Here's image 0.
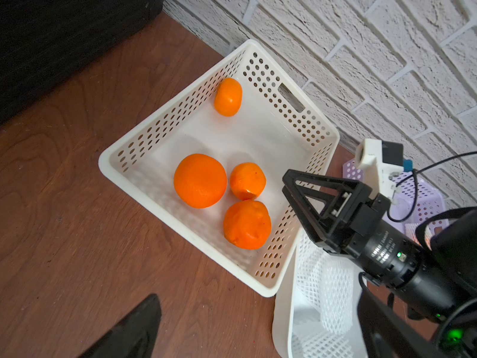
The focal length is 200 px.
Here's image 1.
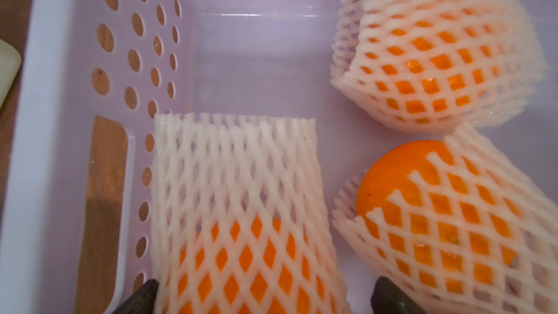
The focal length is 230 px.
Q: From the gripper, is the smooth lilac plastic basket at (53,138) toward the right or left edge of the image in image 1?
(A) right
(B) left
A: (B)
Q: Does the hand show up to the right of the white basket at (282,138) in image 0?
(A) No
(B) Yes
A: (A)
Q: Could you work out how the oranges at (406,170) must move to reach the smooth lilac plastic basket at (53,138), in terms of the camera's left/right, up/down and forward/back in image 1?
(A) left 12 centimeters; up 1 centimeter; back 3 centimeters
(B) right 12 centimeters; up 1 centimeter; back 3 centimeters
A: (A)
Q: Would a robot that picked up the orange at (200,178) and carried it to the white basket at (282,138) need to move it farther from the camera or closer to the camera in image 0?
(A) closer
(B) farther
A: (B)
